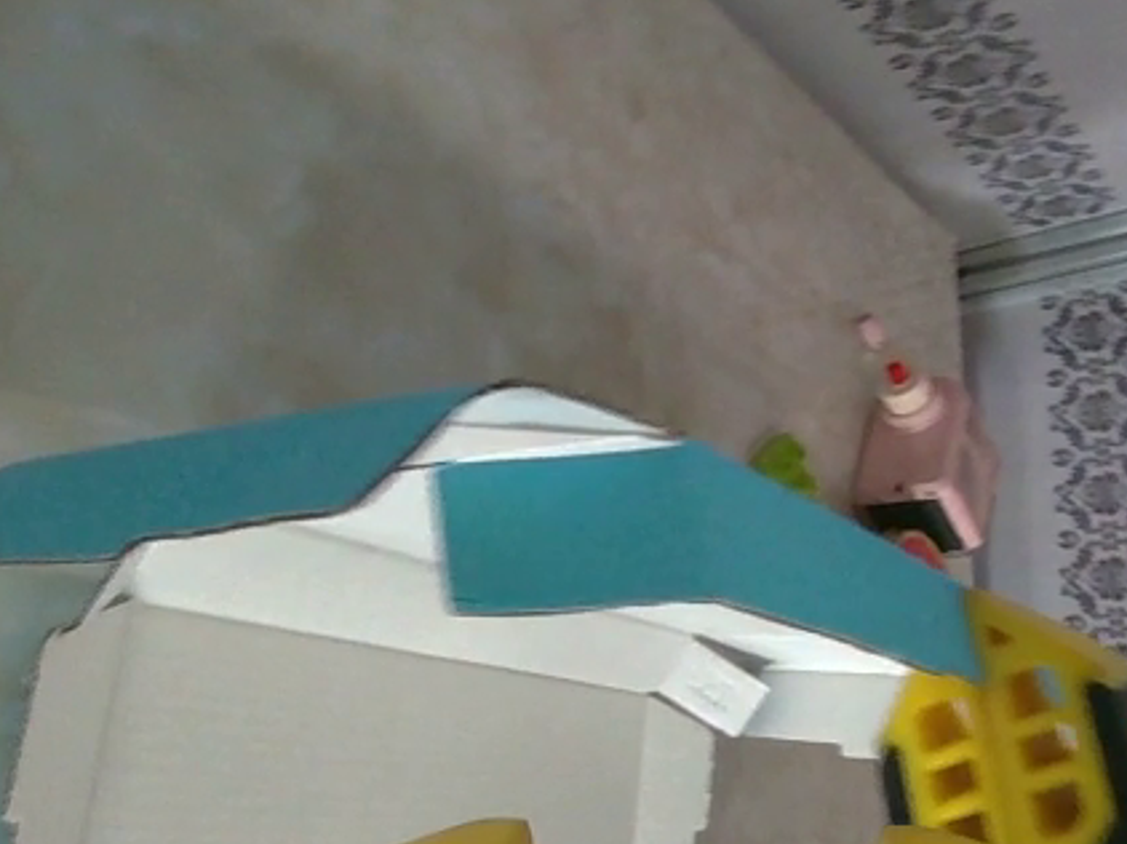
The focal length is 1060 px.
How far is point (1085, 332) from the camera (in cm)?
76.0
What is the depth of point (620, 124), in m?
0.414
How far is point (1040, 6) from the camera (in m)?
0.532
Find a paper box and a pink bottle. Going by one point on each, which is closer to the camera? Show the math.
Paper box: pixel (383, 623), depth ≈ 27.1 cm
Pink bottle: pixel (930, 458), depth ≈ 53.1 cm
Depths: 27.1 < 53.1
Closer to the camera: paper box
